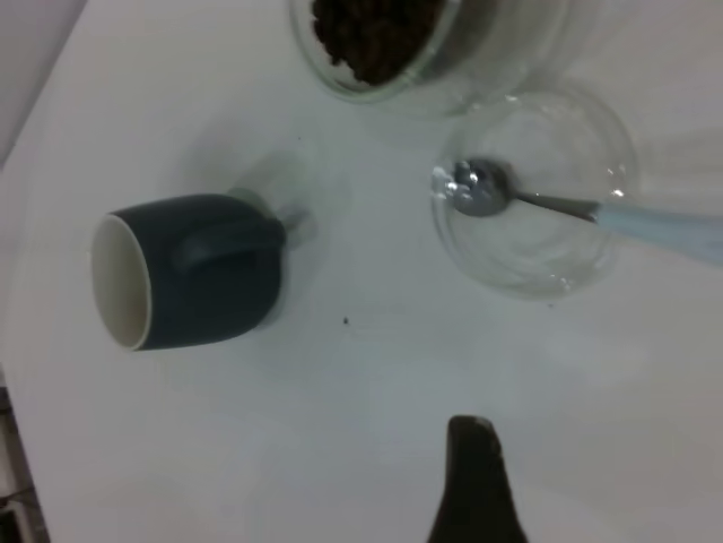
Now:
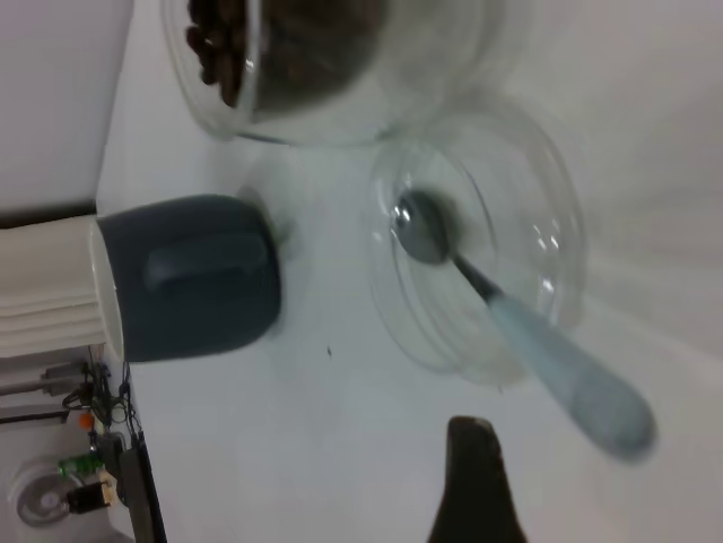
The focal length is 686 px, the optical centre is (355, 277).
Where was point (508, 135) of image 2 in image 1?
[567, 106]
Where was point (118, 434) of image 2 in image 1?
out of view
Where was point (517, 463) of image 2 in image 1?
[571, 364]
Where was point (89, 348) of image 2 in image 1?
out of view
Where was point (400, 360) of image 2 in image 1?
[439, 309]
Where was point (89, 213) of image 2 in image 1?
out of view
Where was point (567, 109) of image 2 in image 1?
[624, 81]
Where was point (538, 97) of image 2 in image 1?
[596, 75]
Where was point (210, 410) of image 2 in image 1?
[156, 424]
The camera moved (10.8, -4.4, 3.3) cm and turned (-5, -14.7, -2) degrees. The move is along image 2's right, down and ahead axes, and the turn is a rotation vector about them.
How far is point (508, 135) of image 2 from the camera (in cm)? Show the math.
Same point in image 1: (567, 106)
Lens distortion: small
Corrected for the turn = (567, 106) rotated by (5, 14.7, 2) degrees = (800, 26)
Parallax in x = 800 - 508 = 292 px
Pixels from centre = 800 - 355 = 445 px
Depth = (focal length × move right - pixels from centre × move ahead) / parallax = (686 × 10.8 - 445 × 3.3) / 292 = (7408.8 - 1468.5) / 292 = 5940.3 / 292 = 20.3 cm
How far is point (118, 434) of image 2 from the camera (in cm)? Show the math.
Same point in image 1: out of view, so can't triangulate
Estimated depth ≈ 186.2 cm
